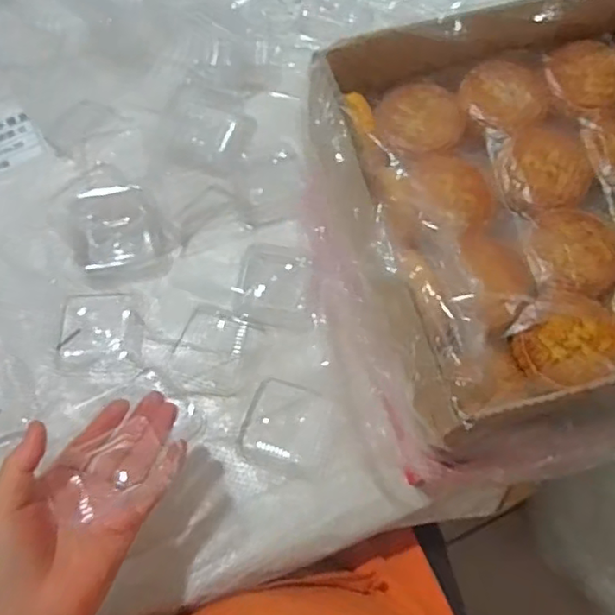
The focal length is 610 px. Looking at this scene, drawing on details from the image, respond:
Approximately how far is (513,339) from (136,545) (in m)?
0.34

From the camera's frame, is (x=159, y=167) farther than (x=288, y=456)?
Yes

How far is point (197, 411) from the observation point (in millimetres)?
544

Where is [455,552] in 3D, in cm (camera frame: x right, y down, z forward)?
(26.1, 43.0, 109.2)

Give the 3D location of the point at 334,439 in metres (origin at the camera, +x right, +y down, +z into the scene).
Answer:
(0.024, 0.115, 0.540)

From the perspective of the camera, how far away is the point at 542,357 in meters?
0.42

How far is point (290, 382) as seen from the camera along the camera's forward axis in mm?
557

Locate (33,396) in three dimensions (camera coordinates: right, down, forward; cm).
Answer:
(-24.7, 7.9, 54.9)

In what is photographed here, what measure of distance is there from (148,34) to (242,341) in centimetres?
37.8

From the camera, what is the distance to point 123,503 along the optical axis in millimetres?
400

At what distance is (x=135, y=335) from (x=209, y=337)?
0.228ft

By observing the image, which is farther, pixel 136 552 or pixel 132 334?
pixel 132 334

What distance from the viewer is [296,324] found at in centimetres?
56.4

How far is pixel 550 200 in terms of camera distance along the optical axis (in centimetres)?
47.2

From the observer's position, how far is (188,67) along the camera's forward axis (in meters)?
0.66

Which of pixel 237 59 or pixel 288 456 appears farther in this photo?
pixel 237 59

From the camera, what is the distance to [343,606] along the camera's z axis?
18.90 inches

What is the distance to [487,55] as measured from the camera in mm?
501

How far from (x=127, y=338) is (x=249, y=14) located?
398 mm

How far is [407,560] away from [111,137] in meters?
0.52

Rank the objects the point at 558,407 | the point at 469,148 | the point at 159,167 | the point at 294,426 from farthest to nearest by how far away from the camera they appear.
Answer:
the point at 159,167, the point at 294,426, the point at 469,148, the point at 558,407

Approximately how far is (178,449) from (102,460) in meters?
0.05

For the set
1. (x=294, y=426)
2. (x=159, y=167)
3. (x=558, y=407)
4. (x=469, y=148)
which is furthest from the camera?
(x=159, y=167)
